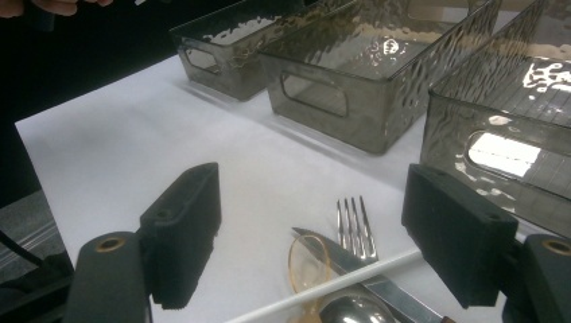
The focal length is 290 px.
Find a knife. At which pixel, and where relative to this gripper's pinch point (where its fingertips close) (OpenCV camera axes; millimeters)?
(344, 259), offset (30, 58, 81)

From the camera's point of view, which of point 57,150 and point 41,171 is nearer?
point 41,171

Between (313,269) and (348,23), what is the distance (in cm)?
33.3

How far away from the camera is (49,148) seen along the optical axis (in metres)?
0.380

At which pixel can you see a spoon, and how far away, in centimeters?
(346, 310), 16.8 centimeters

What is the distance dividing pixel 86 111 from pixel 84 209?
0.233m

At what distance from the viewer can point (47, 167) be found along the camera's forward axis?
348 mm

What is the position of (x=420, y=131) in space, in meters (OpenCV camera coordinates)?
(0.133, -0.030, 0.286)

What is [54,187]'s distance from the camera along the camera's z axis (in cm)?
31.6

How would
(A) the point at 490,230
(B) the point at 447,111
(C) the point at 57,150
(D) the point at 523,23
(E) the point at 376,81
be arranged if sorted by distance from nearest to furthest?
(A) the point at 490,230 < (B) the point at 447,111 < (E) the point at 376,81 < (D) the point at 523,23 < (C) the point at 57,150

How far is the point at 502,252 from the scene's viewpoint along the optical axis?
68 millimetres

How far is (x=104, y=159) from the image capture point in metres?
0.342

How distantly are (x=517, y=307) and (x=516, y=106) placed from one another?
0.990 ft

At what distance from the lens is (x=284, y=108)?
0.332m

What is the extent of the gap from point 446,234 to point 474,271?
0.038 feet

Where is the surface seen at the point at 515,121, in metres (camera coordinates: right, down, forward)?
(0.131, -0.023, 0.166)

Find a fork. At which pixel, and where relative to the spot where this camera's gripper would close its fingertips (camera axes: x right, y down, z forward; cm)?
(353,225), offset (4.2, 4.1, 10.7)

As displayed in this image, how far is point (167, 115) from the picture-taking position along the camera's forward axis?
396 millimetres

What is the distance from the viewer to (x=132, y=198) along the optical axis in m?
0.282

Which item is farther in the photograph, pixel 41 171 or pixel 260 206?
pixel 41 171
